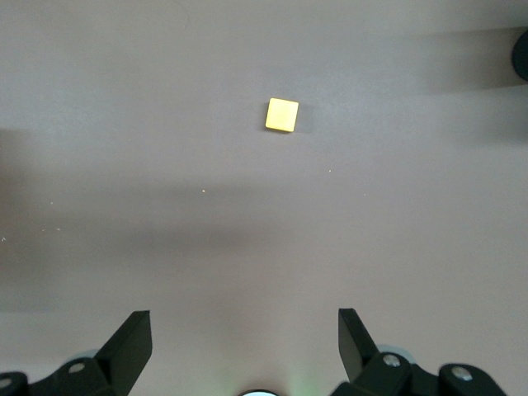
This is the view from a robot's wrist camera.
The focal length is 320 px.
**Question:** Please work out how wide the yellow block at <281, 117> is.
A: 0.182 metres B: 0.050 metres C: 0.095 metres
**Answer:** B

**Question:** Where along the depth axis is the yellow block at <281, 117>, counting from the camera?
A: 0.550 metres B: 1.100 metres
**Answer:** A

